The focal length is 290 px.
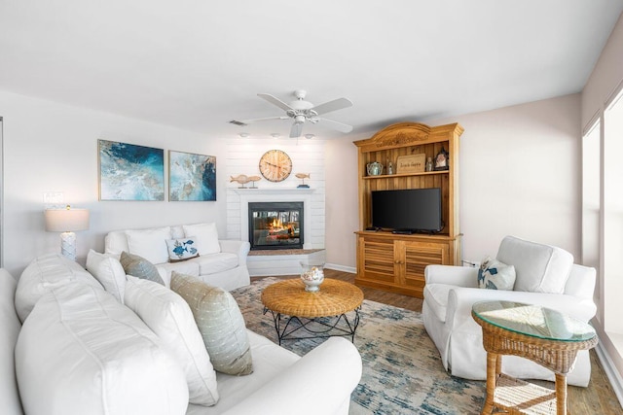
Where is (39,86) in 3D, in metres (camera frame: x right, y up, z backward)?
(-2.76, 1.24, -2.95)

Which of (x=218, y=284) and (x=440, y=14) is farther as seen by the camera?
(x=218, y=284)

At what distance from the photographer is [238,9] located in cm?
181

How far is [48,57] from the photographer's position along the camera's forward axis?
2.39m

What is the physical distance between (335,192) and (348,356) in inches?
170

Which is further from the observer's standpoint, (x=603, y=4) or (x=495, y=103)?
(x=495, y=103)

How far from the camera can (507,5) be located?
1.81 metres

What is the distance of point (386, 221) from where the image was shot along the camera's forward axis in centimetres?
433

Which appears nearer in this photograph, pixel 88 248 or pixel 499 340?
pixel 499 340

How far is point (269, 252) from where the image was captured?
507 centimetres

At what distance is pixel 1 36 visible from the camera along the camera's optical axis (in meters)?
2.09

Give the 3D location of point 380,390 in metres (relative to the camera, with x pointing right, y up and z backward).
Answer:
(0.46, -1.23, -1.95)

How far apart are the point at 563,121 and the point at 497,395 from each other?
3174mm

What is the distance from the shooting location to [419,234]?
3.96m

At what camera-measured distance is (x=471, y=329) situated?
2.03 m

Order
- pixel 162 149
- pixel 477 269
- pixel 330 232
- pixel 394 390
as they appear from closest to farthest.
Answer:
1. pixel 394 390
2. pixel 477 269
3. pixel 162 149
4. pixel 330 232

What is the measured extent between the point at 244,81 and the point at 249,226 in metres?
3.05

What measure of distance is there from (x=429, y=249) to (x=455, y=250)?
11.7 inches

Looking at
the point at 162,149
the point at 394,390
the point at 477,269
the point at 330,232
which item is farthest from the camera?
the point at 330,232

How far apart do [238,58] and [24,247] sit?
10.5 feet

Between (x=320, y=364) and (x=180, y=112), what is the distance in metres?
3.73

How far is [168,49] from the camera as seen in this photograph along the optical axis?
7.46ft

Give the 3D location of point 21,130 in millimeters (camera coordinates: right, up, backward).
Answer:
(-3197, 849, -3207)
